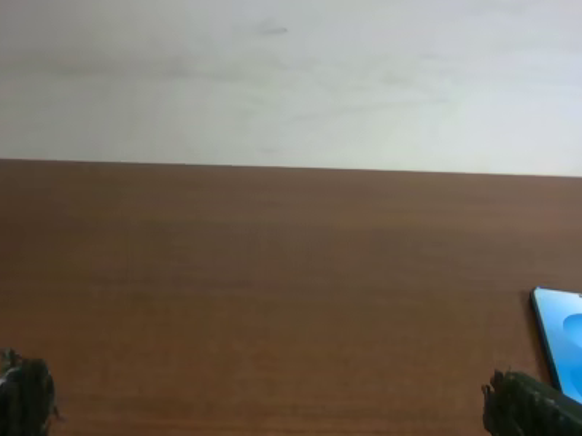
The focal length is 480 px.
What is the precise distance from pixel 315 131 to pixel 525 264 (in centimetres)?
29.5

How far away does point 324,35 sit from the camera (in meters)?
0.556

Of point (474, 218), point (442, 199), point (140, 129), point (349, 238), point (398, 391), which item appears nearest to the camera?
point (398, 391)

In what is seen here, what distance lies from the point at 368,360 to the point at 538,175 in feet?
1.399

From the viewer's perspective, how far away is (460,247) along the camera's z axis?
468 mm

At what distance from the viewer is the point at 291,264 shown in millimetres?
437

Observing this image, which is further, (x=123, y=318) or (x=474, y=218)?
(x=474, y=218)

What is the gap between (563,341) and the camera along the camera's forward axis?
345mm

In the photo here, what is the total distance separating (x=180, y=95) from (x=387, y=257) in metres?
0.335

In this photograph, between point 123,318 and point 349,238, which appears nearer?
point 123,318

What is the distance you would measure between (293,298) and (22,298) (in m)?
0.225

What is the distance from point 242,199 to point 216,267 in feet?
0.465

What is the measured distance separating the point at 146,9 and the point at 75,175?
22.5cm

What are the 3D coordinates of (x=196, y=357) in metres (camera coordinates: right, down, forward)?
(-0.067, 0.099, 0.332)

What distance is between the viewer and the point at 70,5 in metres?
0.553

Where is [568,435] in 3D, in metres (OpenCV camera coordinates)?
(0.043, 0.034, 0.074)

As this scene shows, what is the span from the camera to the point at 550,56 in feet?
1.820

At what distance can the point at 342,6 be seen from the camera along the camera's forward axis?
1.773 ft

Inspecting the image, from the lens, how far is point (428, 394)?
0.309 meters

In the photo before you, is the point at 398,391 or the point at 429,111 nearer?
the point at 398,391

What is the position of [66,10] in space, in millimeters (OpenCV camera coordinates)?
(-267, -246, 557)

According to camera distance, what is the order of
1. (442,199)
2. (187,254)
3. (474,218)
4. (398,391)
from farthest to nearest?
(442,199) > (474,218) > (187,254) > (398,391)

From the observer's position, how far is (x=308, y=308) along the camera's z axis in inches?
15.07
